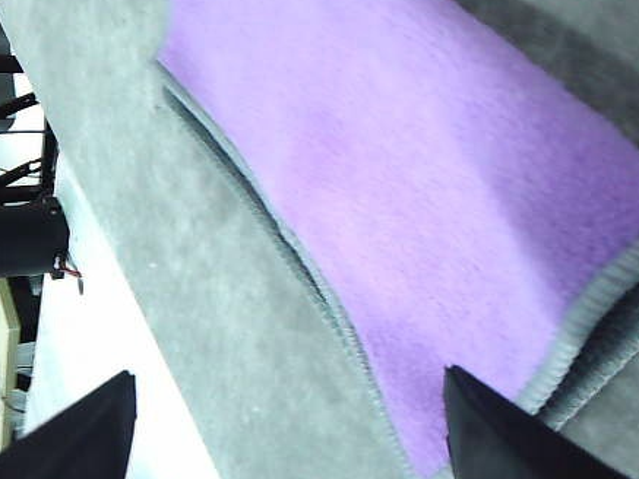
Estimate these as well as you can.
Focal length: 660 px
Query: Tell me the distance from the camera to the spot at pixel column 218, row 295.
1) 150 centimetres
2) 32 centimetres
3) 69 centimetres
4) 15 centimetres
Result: 2)
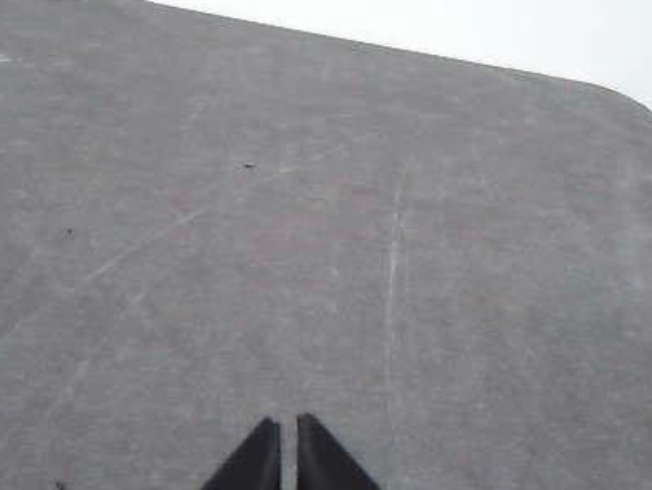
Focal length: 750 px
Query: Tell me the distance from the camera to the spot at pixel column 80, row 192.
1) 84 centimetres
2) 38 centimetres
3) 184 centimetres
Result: 2)
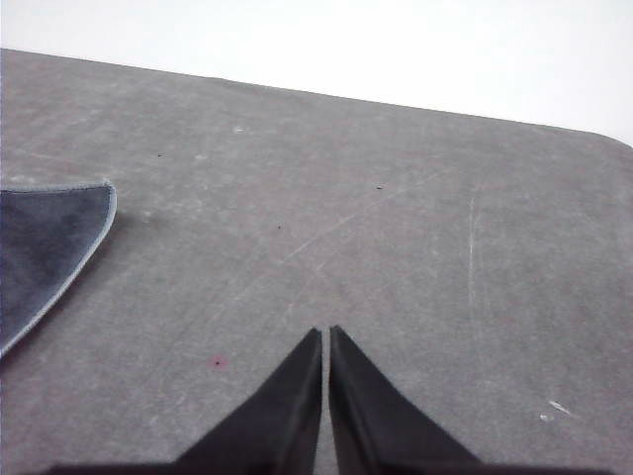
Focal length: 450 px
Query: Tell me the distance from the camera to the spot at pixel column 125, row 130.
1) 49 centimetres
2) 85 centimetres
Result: 1)
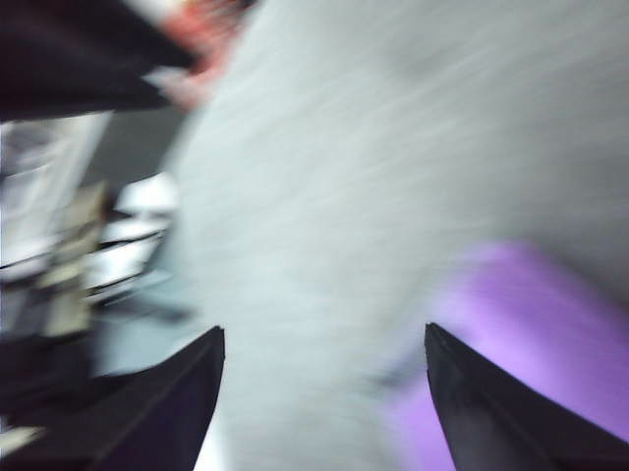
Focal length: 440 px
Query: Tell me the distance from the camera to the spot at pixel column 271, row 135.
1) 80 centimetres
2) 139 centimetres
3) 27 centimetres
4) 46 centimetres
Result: 4)
